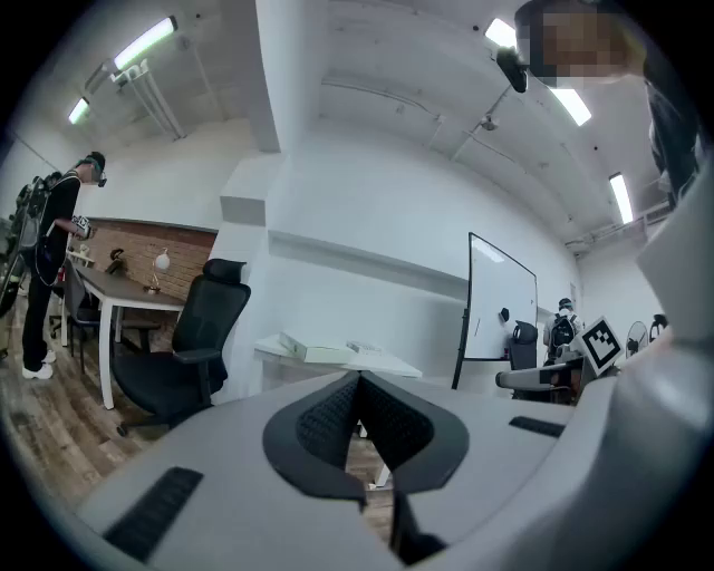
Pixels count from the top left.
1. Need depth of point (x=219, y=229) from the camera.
117 cm
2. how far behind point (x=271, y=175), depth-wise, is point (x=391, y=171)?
42 cm
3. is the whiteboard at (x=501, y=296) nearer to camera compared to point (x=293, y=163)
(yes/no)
yes
